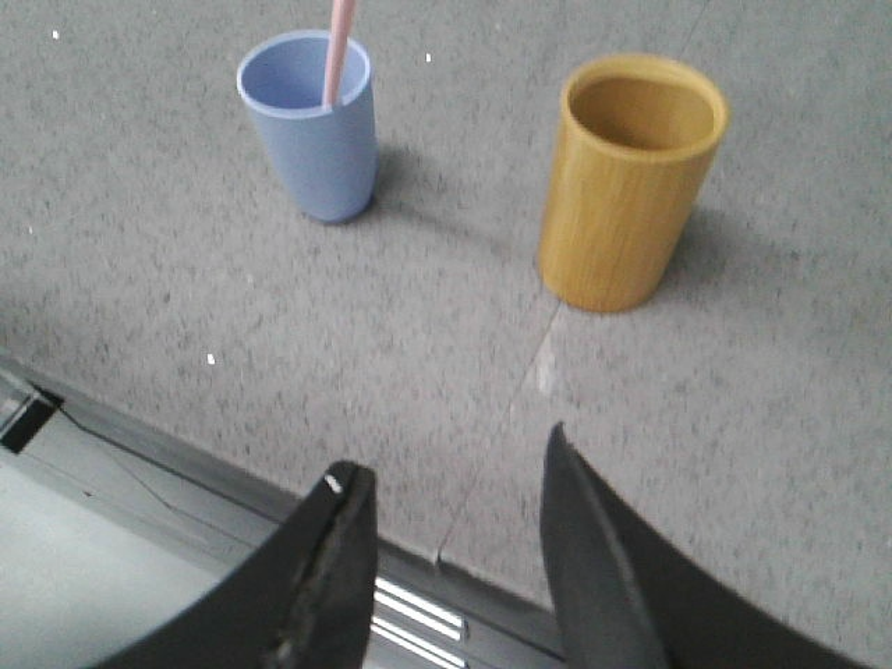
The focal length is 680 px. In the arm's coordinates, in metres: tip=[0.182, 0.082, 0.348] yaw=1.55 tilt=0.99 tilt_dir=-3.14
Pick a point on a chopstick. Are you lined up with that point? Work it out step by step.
Chopstick: pixel (340, 49)
Going straight down, the gripper lands: below the image
Error right in the image ~ -0.056 m
Error up in the image ~ 0.268 m
Image right, in the arm's axes = (cos(yaw), sin(yaw)) = (cos(1.55), sin(1.55)) = (0.021, 1.000)
Image up, in the arm's axes = (-sin(yaw), cos(yaw)) = (-1.000, 0.021)
Move = error right * image right + error up * image up = -0.056 * (0.021, 1.000) + 0.268 * (-1.000, 0.021) = (-0.269, -0.050) m
New position = tip + move = (0.182, 0.082) + (-0.269, -0.050) = (-0.087, 0.032) m
Distance to move = sqrt((-0.269)**2 + (-0.050)**2) = 0.274 m
Lined up (within 0.02 m)? 0.274 >= 0.02, so no
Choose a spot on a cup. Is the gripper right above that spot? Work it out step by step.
Cup: pixel (311, 126)
Going straight down, the gripper lands: below the image
Error right in the image ~ -0.082 m
Error up in the image ~ 0.274 m
Image right, in the arm's axes = (cos(yaw), sin(yaw)) = (cos(1.55), sin(1.55)) = (0.021, 1.000)
Image up, in the arm's axes = (-sin(yaw), cos(yaw)) = (-1.000, 0.021)
Move = error right * image right + error up * image up = -0.082 * (0.021, 1.000) + 0.274 * (-1.000, 0.021) = (-0.276, -0.076) m
New position = tip + move = (0.182, 0.082) + (-0.276, -0.076) = (-0.094, 0.006) m
Distance to move = sqrt((-0.276)**2 + (-0.076)**2) = 0.286 m
Lined up (within 0.02 m)? 0.286 >= 0.02, so no
